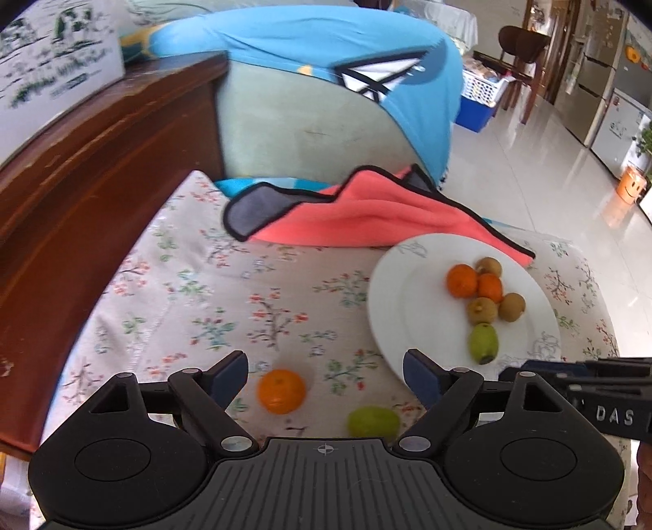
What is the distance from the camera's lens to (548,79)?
2691mm

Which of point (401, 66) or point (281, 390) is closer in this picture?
point (281, 390)

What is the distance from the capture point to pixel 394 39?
0.808 ft

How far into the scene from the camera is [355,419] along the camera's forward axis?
18.9cm

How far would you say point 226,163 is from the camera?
0.420 m

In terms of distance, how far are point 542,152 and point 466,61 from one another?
78.9cm

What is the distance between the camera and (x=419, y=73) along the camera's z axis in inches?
10.54

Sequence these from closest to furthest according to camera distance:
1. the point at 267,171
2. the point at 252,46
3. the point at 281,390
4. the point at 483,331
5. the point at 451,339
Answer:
the point at 281,390, the point at 483,331, the point at 451,339, the point at 252,46, the point at 267,171

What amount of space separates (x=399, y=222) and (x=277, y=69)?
237 mm

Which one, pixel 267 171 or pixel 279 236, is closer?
pixel 279 236

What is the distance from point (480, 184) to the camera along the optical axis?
1068 mm

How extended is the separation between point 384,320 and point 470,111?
166.8 cm

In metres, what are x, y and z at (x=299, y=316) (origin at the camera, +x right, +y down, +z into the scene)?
(-0.023, 0.030, 0.259)

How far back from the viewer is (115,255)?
0.236 m

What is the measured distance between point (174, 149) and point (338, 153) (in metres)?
0.206

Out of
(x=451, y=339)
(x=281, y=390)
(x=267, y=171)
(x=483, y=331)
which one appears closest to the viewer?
(x=281, y=390)

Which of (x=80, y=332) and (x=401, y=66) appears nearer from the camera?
(x=80, y=332)

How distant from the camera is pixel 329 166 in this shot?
0.390 meters

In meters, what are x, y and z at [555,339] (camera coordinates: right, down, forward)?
(0.227, 0.057, 0.237)

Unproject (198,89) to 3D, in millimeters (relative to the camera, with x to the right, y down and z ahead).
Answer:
(-153, -229, 286)

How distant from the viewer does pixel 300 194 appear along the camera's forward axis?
34.3cm

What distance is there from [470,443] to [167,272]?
283 millimetres

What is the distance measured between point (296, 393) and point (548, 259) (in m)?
0.369
